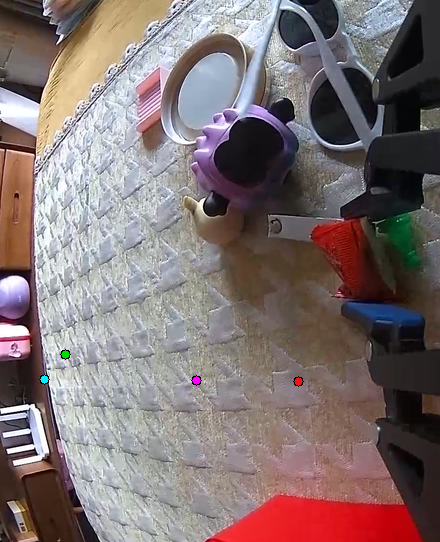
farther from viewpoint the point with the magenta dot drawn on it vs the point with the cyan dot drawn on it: The point with the cyan dot drawn on it
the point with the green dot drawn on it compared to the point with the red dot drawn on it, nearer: The point with the red dot drawn on it
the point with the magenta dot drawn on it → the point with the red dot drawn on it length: 8.1 centimetres
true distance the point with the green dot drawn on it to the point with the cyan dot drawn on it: 120.1 centimetres
